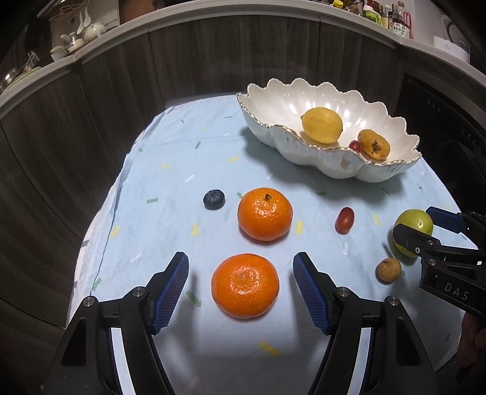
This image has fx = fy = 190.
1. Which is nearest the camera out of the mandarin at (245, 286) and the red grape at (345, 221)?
The mandarin.
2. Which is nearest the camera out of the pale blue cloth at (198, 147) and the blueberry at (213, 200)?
The blueberry.
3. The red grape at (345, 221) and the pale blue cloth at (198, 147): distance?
Around 212 mm.
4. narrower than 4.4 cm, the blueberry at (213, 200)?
Yes.
